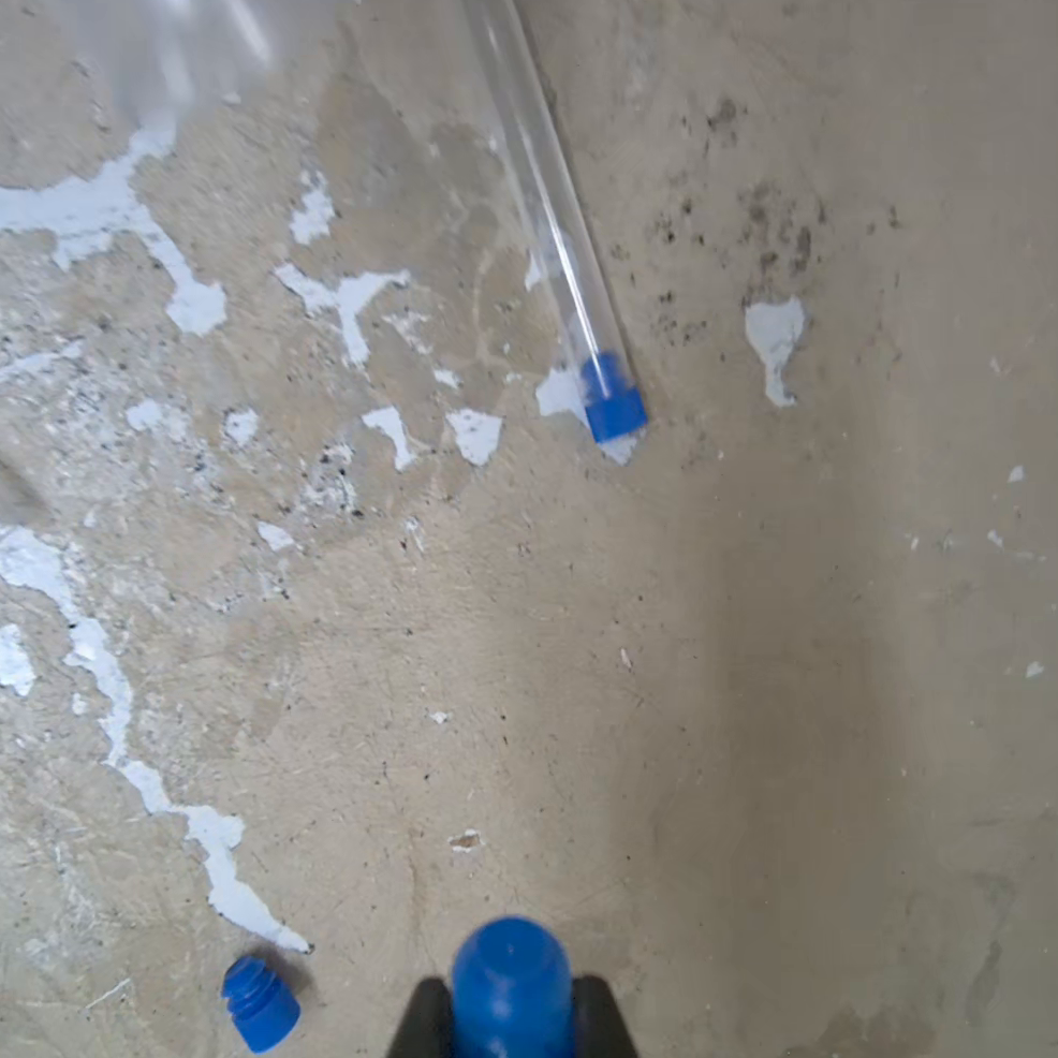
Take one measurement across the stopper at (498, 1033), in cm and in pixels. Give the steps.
Physical span ≈ 1.4 cm
Endpoints: (454, 1033), (573, 1033)
Apparent span = 573 - 454 = 119 px
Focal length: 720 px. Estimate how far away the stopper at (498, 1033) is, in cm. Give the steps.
Depth = focal length × physical span / apparent span = 720 × 1.4 / 119 = 8.5 cm
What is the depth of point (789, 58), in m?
0.20
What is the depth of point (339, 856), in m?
0.21
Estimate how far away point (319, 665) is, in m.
0.20
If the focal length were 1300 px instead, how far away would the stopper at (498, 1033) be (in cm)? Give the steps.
Depth = focal length × physical span / apparent span = 1300 × 1.4 / 119 = 15.3 cm
